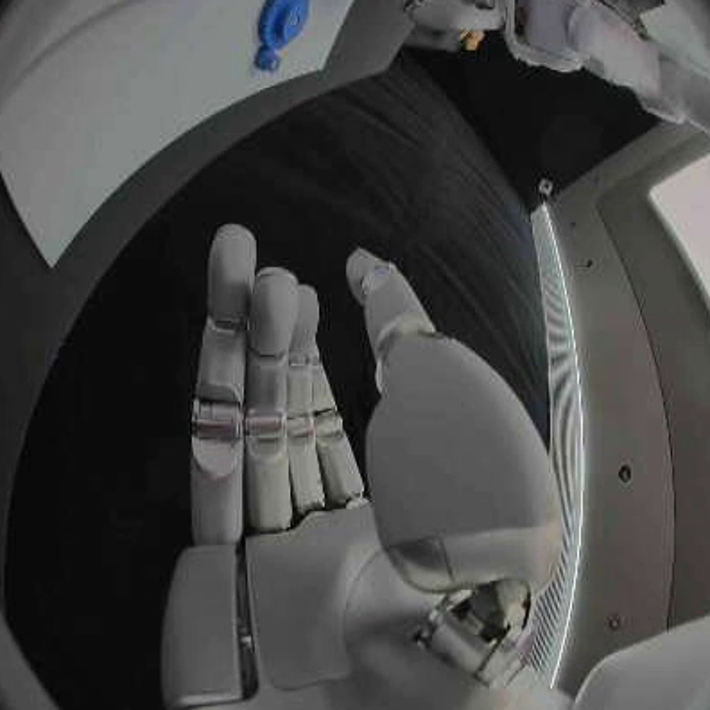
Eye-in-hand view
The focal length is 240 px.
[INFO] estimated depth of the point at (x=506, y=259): 139cm
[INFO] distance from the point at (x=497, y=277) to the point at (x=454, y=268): 45cm
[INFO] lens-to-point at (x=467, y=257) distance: 111cm
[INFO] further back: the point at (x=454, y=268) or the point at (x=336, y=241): the point at (x=454, y=268)
